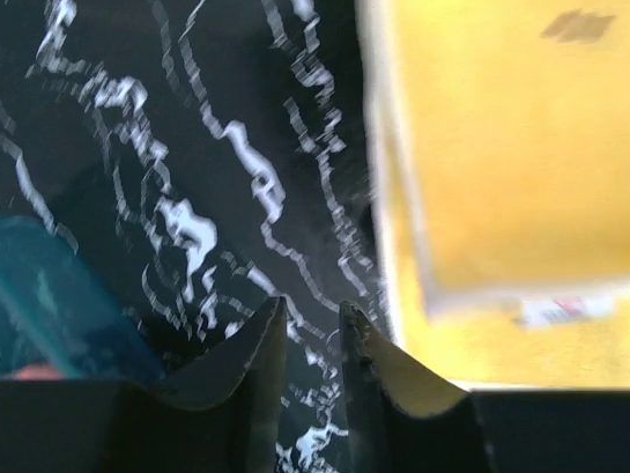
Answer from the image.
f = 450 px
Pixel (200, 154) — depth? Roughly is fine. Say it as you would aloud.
Twenty-three centimetres.
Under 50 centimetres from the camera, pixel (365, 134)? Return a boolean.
True
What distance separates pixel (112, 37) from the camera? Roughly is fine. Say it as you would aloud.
Twenty-three centimetres.
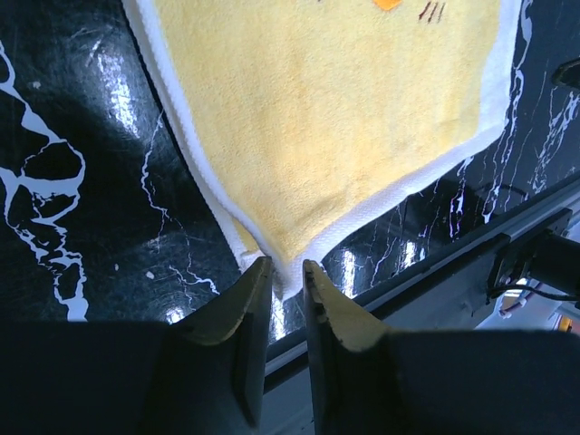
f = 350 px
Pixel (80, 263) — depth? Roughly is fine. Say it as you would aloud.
Fourteen centimetres.
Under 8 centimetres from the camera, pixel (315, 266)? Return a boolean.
False
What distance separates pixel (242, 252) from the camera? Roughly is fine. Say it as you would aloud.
Eighteen centimetres.
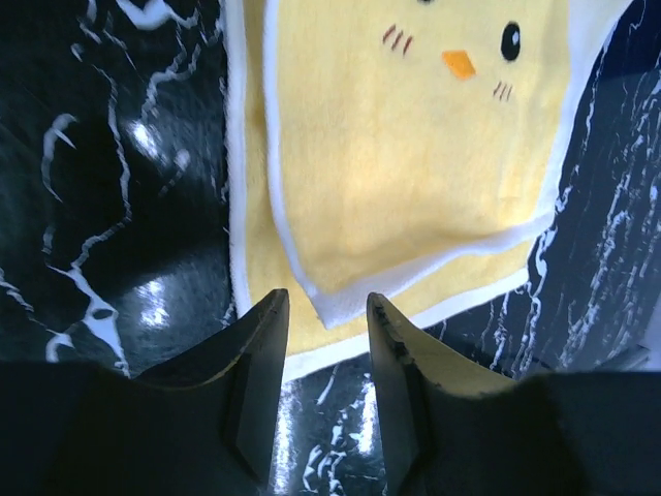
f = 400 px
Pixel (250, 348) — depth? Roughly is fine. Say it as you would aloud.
Nine centimetres.
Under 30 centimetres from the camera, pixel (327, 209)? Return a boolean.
True
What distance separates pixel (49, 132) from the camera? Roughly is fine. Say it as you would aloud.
Twelve centimetres.
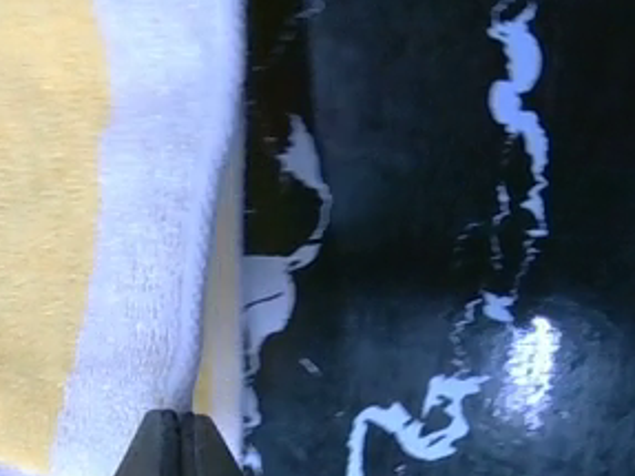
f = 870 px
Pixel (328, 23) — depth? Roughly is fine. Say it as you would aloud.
Fifteen centimetres.
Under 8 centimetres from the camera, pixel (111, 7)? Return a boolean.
False
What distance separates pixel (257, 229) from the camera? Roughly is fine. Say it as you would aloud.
Seventeen centimetres.
